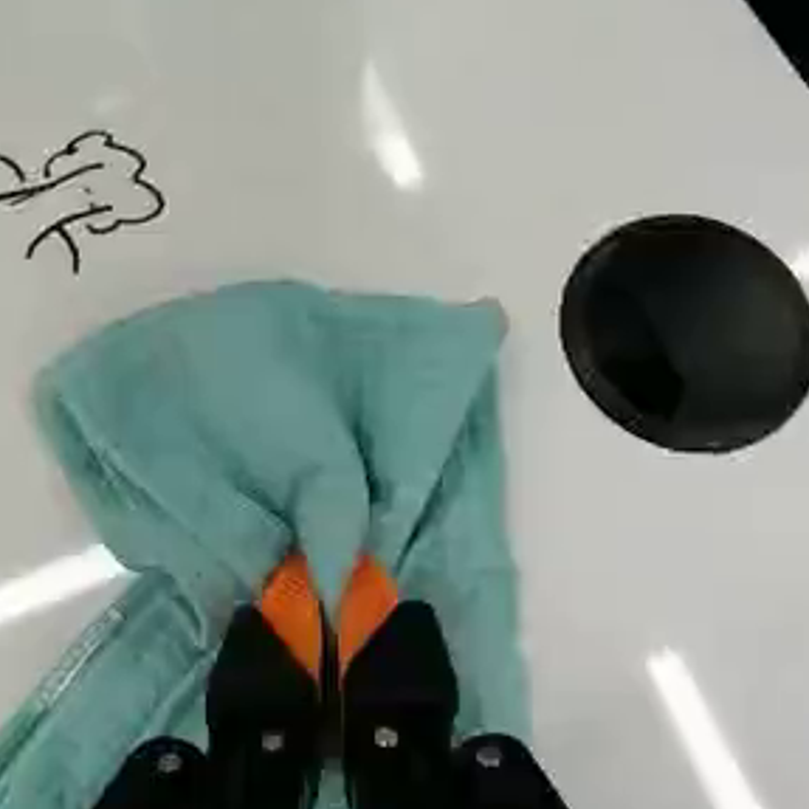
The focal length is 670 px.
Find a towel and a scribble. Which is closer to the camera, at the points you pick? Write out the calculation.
Towel: pixel (255, 410), depth ~ 19.9 cm
Scribble: pixel (83, 198), depth ~ 25.3 cm
Depths: 19.9 < 25.3
Closer: towel
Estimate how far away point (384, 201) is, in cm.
25.2
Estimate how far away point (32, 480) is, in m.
0.228
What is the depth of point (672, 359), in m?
0.235
